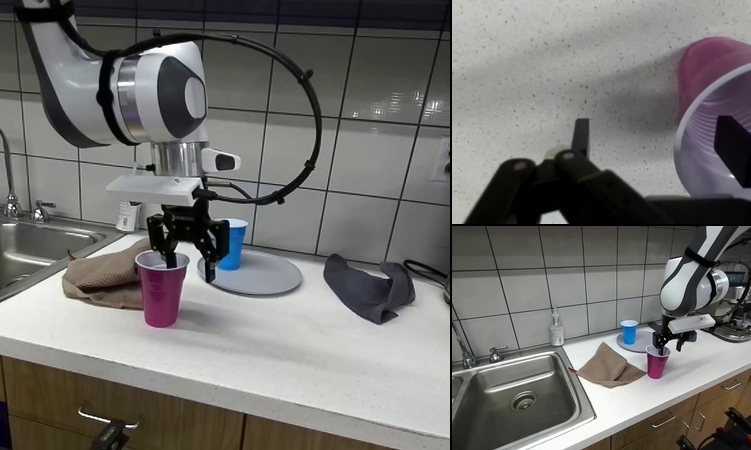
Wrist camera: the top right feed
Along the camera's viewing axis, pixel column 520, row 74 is 26.2cm out.
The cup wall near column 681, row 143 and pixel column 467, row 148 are 24.0cm apart.
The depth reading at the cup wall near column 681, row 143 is 14.5cm.
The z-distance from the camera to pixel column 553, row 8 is 23.3cm.
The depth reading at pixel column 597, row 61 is 24.9cm.
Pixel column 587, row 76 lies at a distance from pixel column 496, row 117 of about 10.0cm.
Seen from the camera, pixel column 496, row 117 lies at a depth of 28.4cm.
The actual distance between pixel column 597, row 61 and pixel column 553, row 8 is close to 5.6cm.
